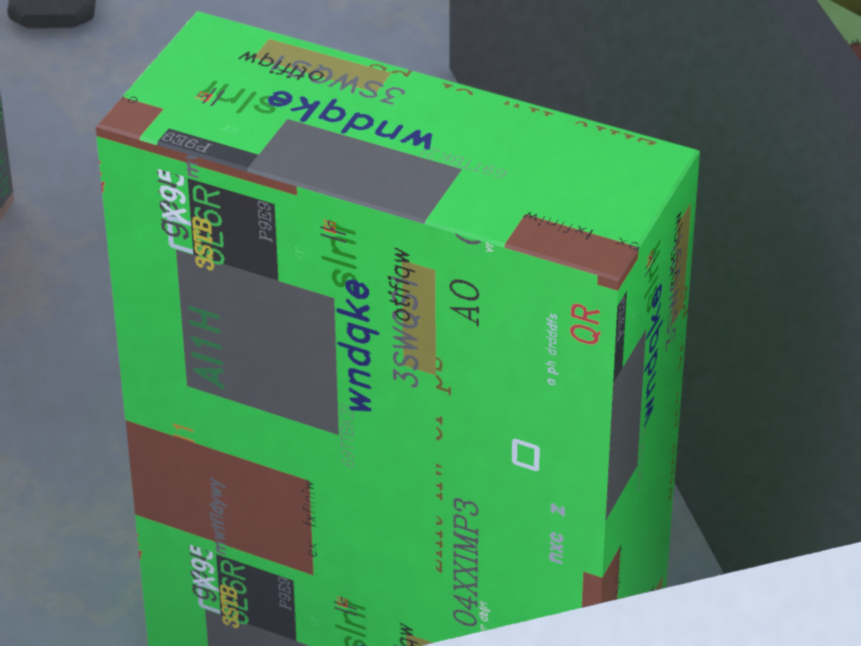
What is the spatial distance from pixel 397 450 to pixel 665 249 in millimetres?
97

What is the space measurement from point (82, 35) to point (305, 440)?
0.379 meters

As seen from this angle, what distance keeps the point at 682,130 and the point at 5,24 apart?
1.218ft

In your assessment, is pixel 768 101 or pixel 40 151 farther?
pixel 40 151

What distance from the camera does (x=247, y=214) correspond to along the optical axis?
0.758 meters

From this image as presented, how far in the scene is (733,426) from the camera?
88.5cm

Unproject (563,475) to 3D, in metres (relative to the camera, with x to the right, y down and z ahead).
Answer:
(0.035, 0.041, 0.768)

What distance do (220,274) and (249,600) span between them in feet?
0.421

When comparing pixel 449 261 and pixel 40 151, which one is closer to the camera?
pixel 449 261

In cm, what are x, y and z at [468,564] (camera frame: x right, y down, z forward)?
(1.1, 6.8, 80.8)

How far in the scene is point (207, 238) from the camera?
0.770 m

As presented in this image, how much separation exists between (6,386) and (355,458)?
0.746 ft

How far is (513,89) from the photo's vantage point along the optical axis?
1042 mm

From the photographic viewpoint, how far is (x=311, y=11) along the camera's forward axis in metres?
1.151

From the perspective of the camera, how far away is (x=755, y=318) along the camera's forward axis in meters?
0.845

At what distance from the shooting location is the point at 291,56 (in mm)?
783

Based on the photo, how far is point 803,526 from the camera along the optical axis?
84.3 centimetres

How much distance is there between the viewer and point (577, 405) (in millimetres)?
749

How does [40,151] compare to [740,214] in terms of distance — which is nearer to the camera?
[740,214]

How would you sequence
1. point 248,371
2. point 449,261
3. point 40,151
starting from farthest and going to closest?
point 40,151, point 248,371, point 449,261

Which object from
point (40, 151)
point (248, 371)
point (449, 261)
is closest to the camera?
point (449, 261)

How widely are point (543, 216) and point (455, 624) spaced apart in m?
0.149

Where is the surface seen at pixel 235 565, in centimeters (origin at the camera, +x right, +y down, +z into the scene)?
(-5.8, 7.2, 85.4)
